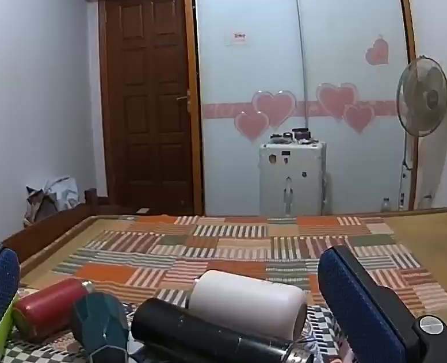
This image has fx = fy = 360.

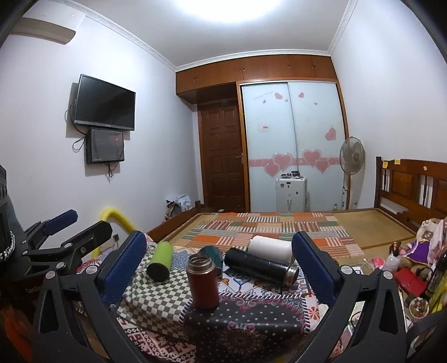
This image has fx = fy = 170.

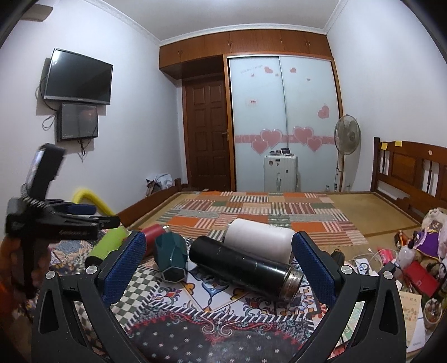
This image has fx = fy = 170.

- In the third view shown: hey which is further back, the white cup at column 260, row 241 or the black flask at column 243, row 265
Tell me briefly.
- the white cup
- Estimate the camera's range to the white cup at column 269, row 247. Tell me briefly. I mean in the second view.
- Looks like 1.4 feet.
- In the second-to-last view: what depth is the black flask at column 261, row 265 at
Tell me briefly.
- The camera is 1.3 feet from the black flask at column 261, row 265.
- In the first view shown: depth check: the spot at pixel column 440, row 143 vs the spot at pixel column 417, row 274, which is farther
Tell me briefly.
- It's the spot at pixel column 440, row 143.
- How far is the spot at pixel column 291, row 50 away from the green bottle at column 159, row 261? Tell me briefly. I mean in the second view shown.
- About 9.5 feet, straight-line.
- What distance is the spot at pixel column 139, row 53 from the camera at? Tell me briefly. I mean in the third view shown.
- Roughly 5.1 feet.
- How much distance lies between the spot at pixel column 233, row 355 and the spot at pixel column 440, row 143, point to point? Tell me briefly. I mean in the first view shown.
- About 6.8 feet.
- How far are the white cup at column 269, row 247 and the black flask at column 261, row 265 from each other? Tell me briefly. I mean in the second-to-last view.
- That's roughly 0.2 feet.
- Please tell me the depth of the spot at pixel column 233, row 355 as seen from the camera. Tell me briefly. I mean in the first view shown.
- Depth: 1.1 feet.
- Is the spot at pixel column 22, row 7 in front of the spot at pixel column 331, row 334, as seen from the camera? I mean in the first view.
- No.
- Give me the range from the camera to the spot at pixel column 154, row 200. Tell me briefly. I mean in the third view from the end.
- Its depth is about 10.1 feet.
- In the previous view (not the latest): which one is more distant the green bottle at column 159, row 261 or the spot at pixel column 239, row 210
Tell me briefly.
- The spot at pixel column 239, row 210, I'd say.
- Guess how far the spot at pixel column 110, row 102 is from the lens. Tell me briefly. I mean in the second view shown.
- About 3.9 feet.
